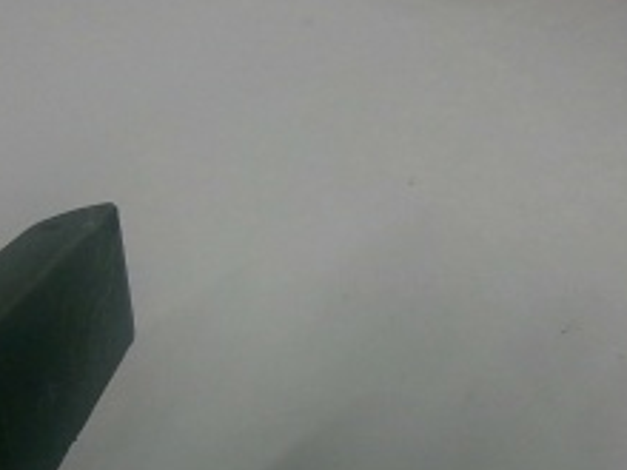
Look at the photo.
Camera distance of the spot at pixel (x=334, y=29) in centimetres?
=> 23.0 cm
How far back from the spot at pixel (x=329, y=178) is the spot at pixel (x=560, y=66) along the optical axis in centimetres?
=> 3.0 cm
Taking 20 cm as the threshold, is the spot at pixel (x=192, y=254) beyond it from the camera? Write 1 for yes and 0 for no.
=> 0
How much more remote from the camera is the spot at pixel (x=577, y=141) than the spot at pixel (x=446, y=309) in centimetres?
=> 3.6 cm
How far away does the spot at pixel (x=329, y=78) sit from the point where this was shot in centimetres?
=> 20.9 cm
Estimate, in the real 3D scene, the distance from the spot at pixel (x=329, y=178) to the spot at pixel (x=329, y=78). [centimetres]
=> 5.0 cm
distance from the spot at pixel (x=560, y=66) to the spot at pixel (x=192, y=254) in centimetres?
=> 13.7 cm
